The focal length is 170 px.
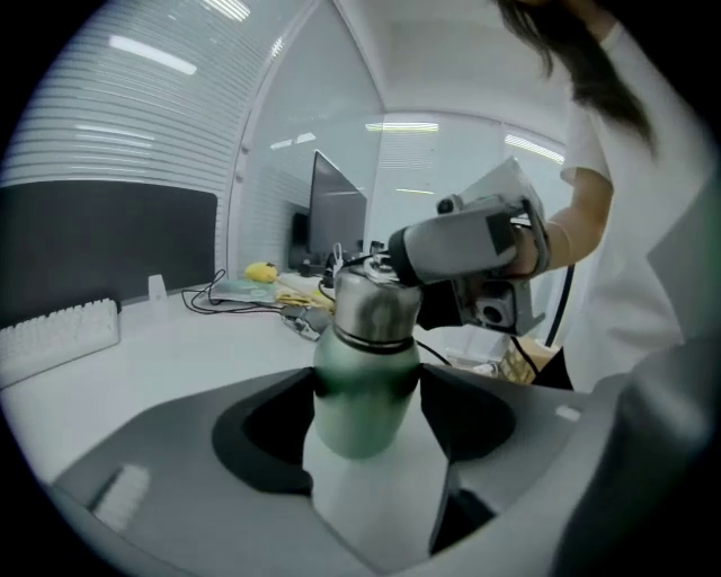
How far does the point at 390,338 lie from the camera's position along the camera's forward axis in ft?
0.299

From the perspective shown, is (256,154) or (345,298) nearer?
(345,298)

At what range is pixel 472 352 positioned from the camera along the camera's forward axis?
1.402 m

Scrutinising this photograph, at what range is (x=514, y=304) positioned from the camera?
4.12 inches

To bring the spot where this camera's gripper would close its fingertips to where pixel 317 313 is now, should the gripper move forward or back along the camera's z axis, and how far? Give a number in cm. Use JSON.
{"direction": "forward", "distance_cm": 15.8}

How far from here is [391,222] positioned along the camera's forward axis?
4.991 ft

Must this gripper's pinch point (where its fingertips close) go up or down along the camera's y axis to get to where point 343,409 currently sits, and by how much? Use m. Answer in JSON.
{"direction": "down", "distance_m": 0.028}

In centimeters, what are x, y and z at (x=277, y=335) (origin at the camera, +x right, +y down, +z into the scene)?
(-13.6, 7.9, 24.9)

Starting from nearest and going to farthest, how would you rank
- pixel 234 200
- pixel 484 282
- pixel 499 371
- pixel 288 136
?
pixel 484 282 < pixel 234 200 < pixel 288 136 < pixel 499 371

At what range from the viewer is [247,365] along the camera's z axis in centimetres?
17.5

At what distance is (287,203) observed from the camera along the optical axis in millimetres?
632

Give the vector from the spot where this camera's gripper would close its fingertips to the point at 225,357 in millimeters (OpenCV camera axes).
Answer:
(-187, 41, 67)

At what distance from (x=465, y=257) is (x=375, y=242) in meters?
1.220

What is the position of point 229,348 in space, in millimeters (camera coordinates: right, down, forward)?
(-187, 88, 194)

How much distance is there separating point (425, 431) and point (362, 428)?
74mm

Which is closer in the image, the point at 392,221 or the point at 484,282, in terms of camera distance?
the point at 484,282

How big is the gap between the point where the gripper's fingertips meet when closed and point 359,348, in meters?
0.028

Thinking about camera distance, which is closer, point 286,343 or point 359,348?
point 359,348

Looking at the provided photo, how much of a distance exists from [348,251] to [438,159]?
1.280 m

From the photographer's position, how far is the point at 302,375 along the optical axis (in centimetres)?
9.7

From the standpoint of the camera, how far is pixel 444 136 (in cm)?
118.8

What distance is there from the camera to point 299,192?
675mm

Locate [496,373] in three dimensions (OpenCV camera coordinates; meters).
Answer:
(1.205, 0.790, 1.193)

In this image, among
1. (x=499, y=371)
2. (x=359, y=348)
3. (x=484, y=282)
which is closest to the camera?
(x=359, y=348)

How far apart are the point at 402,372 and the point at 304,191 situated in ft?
2.755

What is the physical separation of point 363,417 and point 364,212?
1.130 m

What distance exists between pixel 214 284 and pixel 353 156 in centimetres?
116.3
